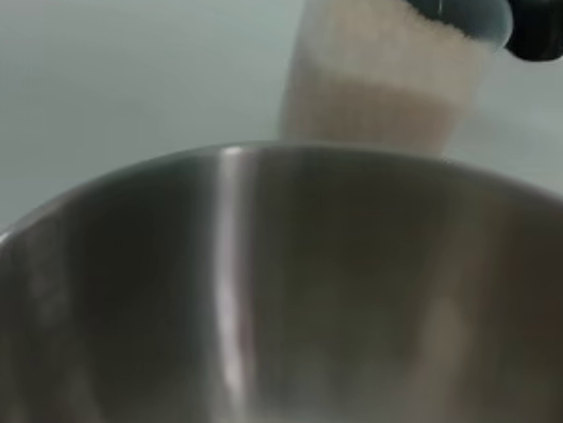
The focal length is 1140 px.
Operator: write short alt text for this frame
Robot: A shiny metal vessel fills the foreground, with a clear cup of pale grains behind it.
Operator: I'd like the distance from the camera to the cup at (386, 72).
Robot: Estimated at 41.5cm.
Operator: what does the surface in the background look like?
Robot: plain, pale grey
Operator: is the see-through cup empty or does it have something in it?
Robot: has something in it
